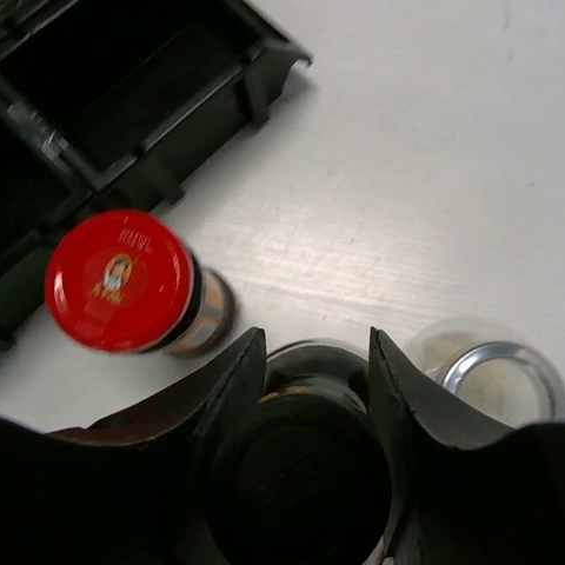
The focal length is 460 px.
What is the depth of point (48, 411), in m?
0.32
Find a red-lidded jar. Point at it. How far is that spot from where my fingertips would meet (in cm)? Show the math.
Where the fingertips would meet: pixel (317, 340), depth ≈ 14.9 cm
Red-lidded jar: pixel (128, 288), depth ≈ 20.6 cm
Forward = object depth - fingertip depth = 20.6 - 14.9 = 5.7 cm
Right of the fingertips ≈ -8.7 cm
Down from the fingertips ≈ -1.7 cm
Distance = √(forward² + right² + down²) = √(5.7² + (-8.7)² + (-1.7)²) = 10.5 cm
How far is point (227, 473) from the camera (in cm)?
8.6
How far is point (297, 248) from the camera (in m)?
0.35
